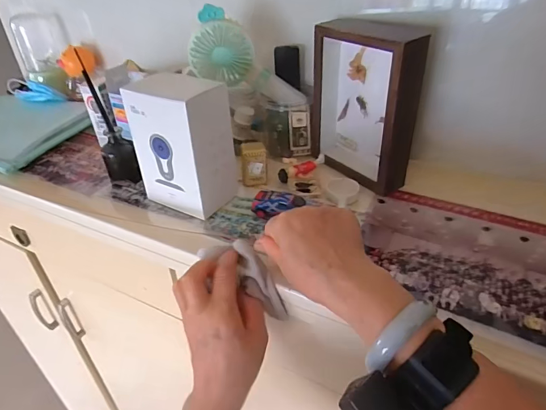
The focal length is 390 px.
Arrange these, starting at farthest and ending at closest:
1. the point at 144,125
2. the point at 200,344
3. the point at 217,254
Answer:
the point at 144,125, the point at 217,254, the point at 200,344

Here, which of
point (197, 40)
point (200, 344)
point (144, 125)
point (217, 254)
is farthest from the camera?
point (197, 40)

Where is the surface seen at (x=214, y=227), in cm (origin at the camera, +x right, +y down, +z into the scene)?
(-7.1, 2.8, 47.0)

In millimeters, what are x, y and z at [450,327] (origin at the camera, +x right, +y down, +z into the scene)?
(132, 91, 287)

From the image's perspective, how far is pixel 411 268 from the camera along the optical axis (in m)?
0.40

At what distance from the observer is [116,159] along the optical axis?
1.855ft

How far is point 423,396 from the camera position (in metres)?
0.26

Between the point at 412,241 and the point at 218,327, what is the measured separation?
23.2cm

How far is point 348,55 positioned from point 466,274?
12.28 inches

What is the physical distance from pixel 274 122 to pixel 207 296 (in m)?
0.29

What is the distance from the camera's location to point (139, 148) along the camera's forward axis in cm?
47.6

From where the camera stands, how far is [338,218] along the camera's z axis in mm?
340

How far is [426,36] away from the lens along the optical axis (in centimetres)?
41.3

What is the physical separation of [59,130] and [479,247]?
66.8 cm

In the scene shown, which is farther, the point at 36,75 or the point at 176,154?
the point at 36,75

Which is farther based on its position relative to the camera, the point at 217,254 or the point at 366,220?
the point at 366,220

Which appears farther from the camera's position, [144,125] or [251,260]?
[144,125]

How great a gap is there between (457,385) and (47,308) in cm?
77.2

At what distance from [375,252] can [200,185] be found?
21.2 centimetres

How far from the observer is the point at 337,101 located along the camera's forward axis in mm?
562

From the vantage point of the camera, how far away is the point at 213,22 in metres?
0.50

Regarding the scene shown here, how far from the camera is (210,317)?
1.165 feet

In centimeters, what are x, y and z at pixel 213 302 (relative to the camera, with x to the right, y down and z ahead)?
(-5.6, 9.2, 36.2)
